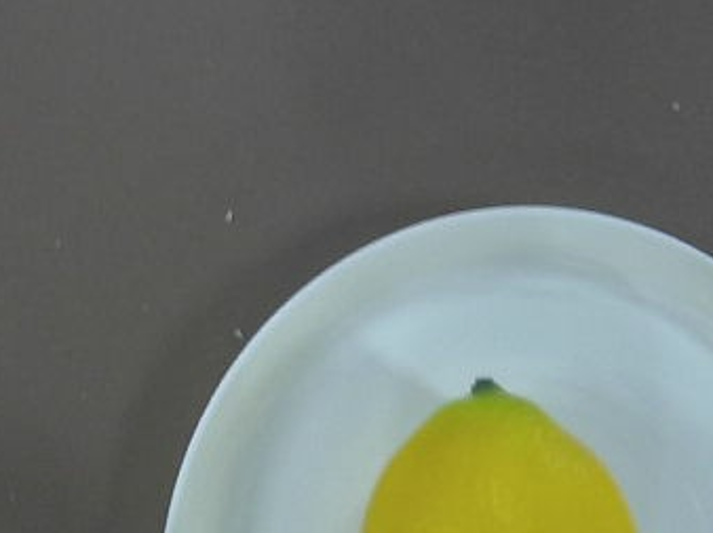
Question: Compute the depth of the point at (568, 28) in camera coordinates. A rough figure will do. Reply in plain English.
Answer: The point at (568, 28) has a depth from the camera of 27 cm.

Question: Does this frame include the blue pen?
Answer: No.

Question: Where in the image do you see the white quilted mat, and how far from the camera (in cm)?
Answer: This image doesn't seem to have a white quilted mat in it.

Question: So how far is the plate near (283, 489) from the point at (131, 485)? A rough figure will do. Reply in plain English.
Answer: The point at (131, 485) lies at a distance from the plate near (283, 489) of about 4 cm.

